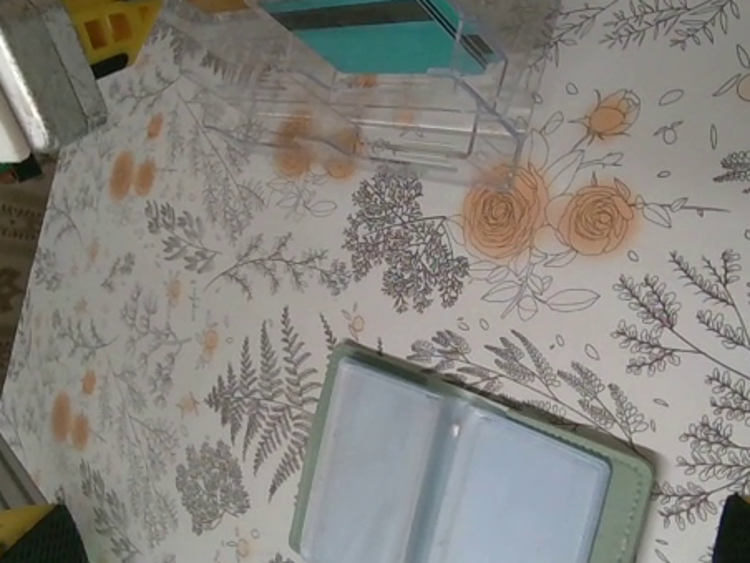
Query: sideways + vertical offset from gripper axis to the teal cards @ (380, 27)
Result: To center the teal cards @ (380, 27) on the tool axis, the gripper moves 0.4 centimetres to the left and 5.6 centimetres up.
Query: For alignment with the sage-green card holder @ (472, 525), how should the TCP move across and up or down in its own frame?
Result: Move the gripper 3.0 centimetres to the right and 11.8 centimetres down.
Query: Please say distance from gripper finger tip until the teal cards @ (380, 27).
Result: About 20.1 centimetres from the teal cards @ (380, 27).
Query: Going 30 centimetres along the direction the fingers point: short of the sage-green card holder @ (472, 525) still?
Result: No.
